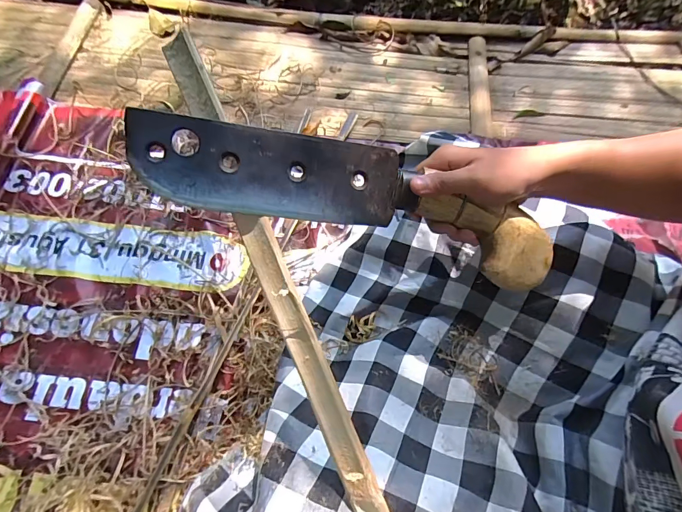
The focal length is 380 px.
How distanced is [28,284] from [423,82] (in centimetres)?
78.9

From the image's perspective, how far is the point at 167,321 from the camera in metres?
0.593

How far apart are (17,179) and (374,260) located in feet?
2.150

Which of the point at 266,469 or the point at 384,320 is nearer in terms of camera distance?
the point at 266,469

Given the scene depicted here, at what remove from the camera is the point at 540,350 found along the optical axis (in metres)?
0.414

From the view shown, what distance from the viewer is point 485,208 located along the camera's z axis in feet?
1.091

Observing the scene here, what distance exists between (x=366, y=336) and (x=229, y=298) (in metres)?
0.236

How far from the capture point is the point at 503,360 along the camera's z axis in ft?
1.412

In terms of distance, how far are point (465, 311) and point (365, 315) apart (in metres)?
0.122

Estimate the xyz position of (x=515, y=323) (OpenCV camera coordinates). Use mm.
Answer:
(201, 77, 426)

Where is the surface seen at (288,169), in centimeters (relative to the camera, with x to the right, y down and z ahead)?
(-4.2, -7.1, 31.8)

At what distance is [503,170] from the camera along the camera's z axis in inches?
12.10

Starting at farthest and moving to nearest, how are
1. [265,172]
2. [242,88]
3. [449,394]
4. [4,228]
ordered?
[242,88] → [4,228] → [449,394] → [265,172]

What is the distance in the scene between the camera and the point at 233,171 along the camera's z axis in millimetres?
313

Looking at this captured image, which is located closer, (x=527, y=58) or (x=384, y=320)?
(x=384, y=320)

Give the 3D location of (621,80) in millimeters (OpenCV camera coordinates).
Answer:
(591, -367, 766)

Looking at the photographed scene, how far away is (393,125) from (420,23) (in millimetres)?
287

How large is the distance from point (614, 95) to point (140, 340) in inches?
38.66

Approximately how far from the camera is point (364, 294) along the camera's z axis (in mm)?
483

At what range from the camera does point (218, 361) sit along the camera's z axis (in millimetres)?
535

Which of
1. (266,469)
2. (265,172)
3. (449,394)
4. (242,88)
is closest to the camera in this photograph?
(265,172)

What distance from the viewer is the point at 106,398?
552mm

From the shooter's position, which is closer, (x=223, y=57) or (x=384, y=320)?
(x=384, y=320)
